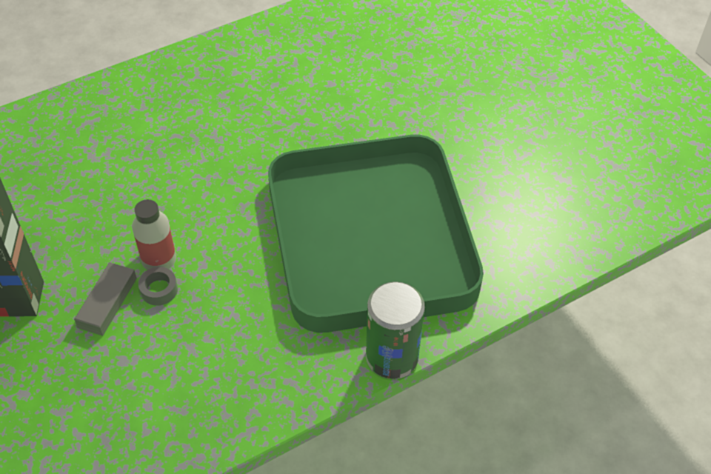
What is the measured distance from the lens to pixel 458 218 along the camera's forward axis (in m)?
1.356

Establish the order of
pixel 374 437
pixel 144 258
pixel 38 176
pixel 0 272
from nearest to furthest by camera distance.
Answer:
1. pixel 0 272
2. pixel 144 258
3. pixel 38 176
4. pixel 374 437

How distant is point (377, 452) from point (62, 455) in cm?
81.2

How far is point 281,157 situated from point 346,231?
0.474 feet

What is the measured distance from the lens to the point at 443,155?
1393mm

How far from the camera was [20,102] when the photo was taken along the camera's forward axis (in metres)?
1.502

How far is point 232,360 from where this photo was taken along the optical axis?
1229 millimetres

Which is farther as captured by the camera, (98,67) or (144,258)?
(98,67)

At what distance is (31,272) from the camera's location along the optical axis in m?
1.245

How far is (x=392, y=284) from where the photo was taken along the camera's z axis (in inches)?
45.42

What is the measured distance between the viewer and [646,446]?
1862mm

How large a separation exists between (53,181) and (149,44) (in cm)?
121.0

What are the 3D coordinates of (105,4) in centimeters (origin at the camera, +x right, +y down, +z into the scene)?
(-66.8, -62.2, 263.3)

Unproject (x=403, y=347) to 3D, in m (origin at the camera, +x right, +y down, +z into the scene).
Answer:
(0.056, 0.130, 1.155)

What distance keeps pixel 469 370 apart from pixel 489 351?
0.201 feet

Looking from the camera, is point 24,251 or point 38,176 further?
point 38,176

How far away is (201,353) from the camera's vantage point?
123.5cm
